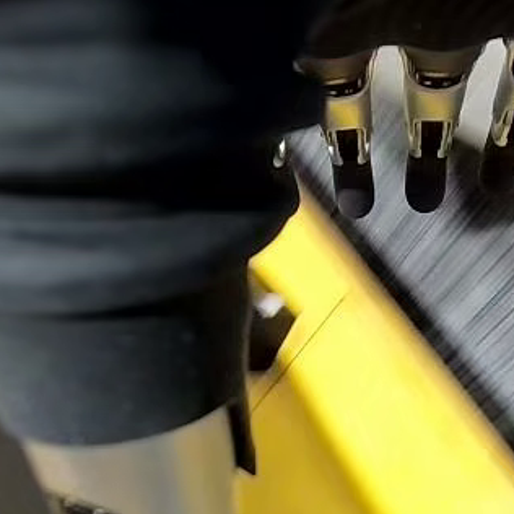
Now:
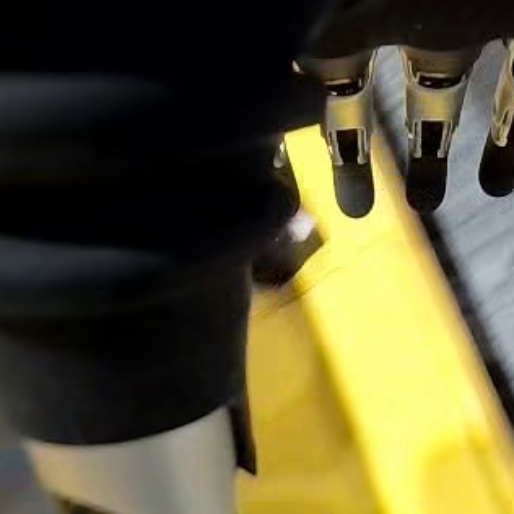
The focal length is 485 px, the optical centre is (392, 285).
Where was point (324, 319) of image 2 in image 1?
[309, 384]
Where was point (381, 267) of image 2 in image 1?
[346, 321]
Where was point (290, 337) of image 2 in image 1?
[283, 410]
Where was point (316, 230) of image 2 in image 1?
[285, 307]
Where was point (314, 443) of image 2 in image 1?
[324, 507]
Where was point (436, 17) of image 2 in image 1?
on the gripper
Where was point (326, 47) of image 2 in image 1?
on the gripper
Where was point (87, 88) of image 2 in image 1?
on the gripper
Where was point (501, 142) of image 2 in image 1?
on the gripper
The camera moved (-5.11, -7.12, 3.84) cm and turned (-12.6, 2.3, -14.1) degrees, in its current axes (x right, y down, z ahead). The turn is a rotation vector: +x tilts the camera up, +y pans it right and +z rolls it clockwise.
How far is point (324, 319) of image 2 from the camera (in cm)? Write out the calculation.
In image 1: (309, 384)
Lens distortion: small
Without the rotation = (309, 384) rotated by (12.6, -2.3, 14.1) degrees = (282, 252)
Shift in y = 252 - 319 = -67 px
Pixels from centre = 252 - 285 = -33 px
Depth = (focal length * move down - pixels from centre * move ahead) / shift = (485 * (-7.12) - (-33) * 3.84) / (-67) = (-3453.2 - (-126.72)) / (-67) = -3326.48 / (-67) = 49.6 cm
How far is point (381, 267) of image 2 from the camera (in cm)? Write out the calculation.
In image 1: (346, 321)
Lens distortion: small
Without the rotation = (346, 321) rotated by (12.6, -2.3, 14.1) degrees = (332, 200)
Shift in y = 200 - 267 = -67 px
Pixels from centre = 200 - 285 = -85 px
Depth = (focal length * move down - pixels from centre * move ahead) / shift = (485 * (-7.12) - (-85) * 3.84) / (-67) = (-3453.2 - (-326.4)) / (-67) = -3126.8 / (-67) = 46.7 cm
